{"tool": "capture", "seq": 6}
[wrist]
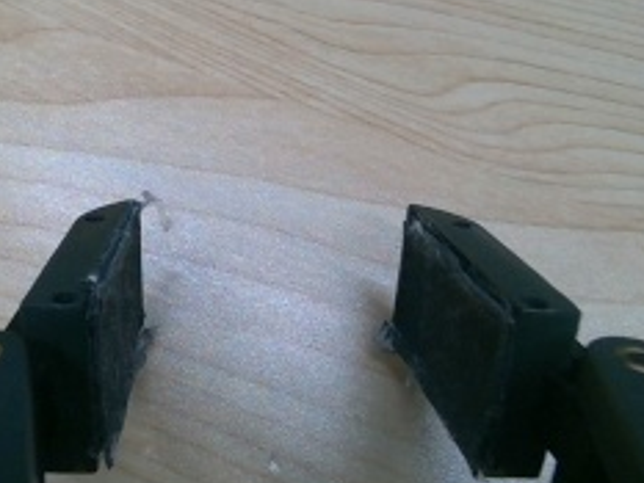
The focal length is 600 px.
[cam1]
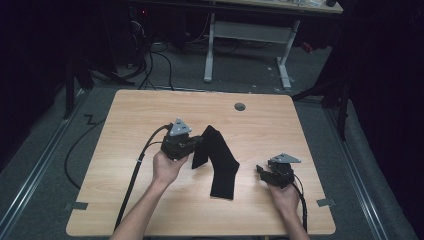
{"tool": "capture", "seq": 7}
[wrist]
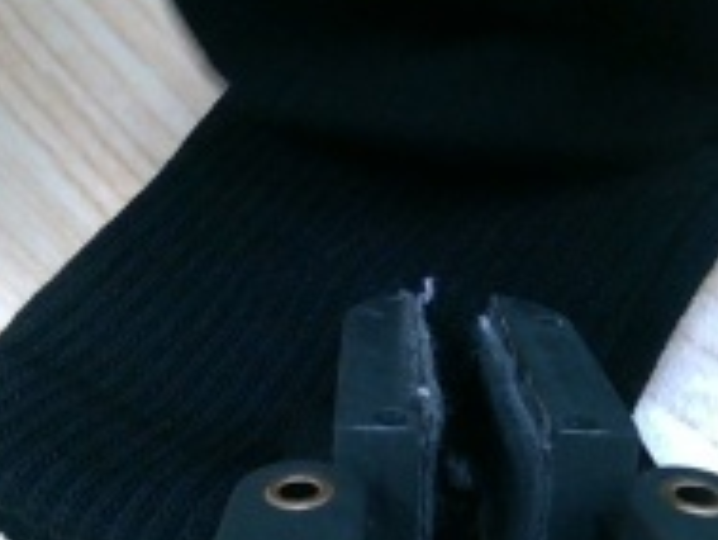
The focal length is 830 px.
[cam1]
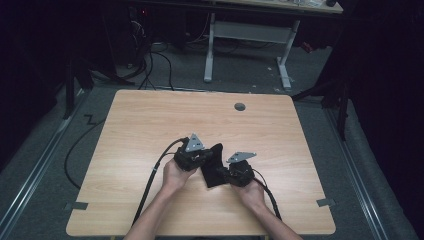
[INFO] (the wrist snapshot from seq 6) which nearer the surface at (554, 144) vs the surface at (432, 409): the surface at (432, 409)
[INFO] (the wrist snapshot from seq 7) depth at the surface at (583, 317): 10 cm
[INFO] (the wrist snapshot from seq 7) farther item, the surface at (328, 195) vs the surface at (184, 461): the surface at (328, 195)
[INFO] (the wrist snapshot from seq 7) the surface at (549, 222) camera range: 12 cm
